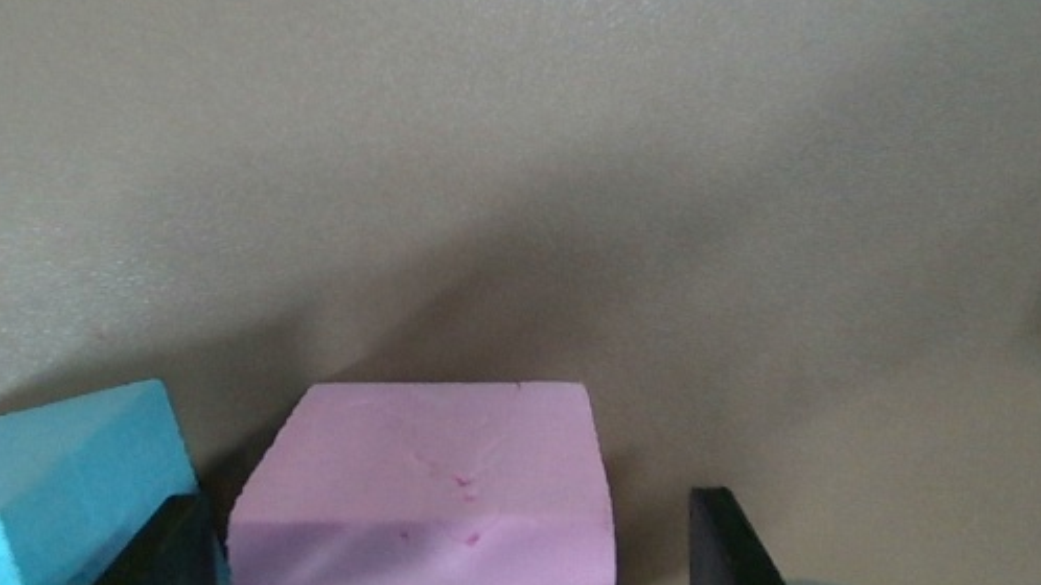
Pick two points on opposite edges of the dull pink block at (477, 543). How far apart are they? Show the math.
Physical size ≈ 6.2 cm
Endpoints: (228, 543), (613, 543)
Size in the image = 613 − 228 = 385 px
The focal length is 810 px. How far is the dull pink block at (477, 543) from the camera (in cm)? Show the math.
Distance = focal length × physical size / size in the image = 810 × 6.2 / 385 = 13.0 cm
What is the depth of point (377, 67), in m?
0.18
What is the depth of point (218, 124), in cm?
17.8
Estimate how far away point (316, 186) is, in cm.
18.0
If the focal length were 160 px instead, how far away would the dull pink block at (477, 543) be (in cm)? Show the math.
Distance = focal length × physical size / size in the image = 160 × 6.2 / 385 = 2.6 cm
